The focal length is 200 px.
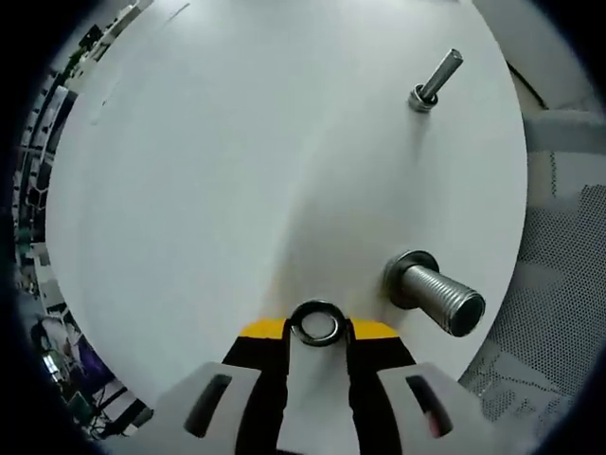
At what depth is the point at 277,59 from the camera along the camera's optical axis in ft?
0.386

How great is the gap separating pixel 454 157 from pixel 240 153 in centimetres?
15.6

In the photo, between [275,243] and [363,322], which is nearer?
[363,322]

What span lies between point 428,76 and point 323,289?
19.4 centimetres

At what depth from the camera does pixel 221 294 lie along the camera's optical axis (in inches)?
5.01

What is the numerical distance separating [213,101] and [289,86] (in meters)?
0.063

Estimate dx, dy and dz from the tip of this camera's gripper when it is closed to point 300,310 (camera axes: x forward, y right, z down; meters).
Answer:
(-0.003, -0.007, 0.001)

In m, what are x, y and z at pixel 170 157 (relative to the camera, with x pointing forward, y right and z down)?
(0.124, -0.118, -0.059)

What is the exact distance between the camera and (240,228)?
124 millimetres

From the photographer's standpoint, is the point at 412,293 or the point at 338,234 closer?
the point at 412,293

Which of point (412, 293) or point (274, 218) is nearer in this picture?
point (412, 293)

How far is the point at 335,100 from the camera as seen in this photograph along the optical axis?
11.8 centimetres

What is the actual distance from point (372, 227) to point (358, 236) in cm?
1.0

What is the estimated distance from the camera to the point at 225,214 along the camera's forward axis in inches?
4.89

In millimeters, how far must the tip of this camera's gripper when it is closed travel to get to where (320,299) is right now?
9

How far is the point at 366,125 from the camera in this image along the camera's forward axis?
0.118 metres

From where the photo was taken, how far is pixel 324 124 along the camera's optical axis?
0.391 ft

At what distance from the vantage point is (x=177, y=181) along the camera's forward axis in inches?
4.92

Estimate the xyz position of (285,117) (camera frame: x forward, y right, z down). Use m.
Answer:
(0.120, -0.020, -0.077)

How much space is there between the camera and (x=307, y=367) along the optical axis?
0.128 metres

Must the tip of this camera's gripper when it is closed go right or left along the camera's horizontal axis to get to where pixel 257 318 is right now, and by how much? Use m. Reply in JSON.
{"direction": "left", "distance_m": 0.038}

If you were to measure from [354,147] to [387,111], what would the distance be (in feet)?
0.132

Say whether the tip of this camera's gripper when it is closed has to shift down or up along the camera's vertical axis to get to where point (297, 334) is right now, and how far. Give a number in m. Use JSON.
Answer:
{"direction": "down", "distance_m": 0.018}

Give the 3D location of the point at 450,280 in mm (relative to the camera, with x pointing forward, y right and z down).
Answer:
(70, 58, 21)
